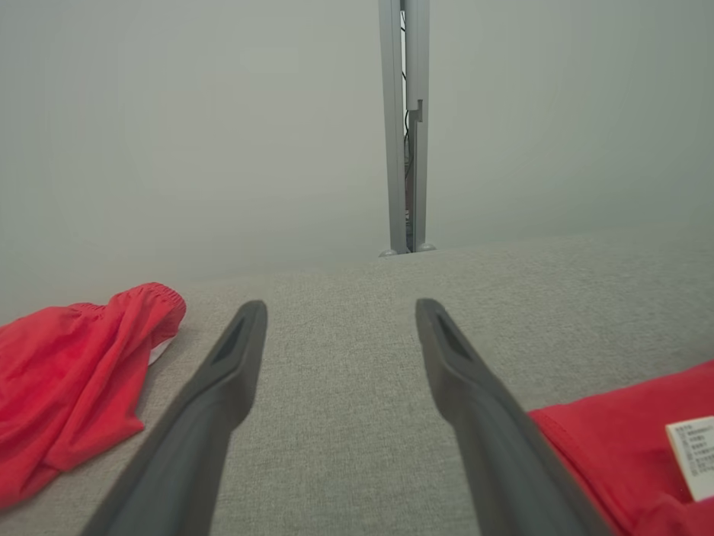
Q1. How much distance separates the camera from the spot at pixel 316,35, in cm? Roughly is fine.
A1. It's about 56 cm away.

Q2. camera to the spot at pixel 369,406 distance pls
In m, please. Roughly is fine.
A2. It's 0.23 m away.

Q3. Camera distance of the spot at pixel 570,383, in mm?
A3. Depth: 227 mm.

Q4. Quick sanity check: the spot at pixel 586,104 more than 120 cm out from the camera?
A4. no

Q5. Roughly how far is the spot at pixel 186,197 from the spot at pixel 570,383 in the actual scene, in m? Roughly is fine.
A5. Around 0.63 m.

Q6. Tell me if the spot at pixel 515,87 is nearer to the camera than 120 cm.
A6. yes

